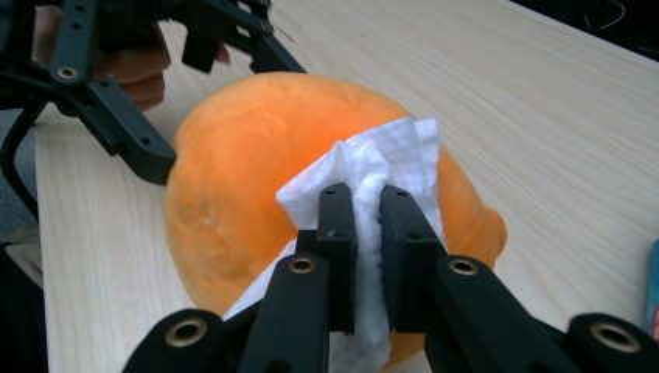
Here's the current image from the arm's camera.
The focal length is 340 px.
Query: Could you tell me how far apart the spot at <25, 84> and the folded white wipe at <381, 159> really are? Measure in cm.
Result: 13.5 cm
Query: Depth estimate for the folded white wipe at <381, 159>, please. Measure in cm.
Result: 11.0 cm
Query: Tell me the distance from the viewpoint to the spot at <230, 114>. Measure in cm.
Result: 12.0 cm
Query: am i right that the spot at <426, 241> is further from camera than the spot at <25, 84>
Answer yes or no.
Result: no
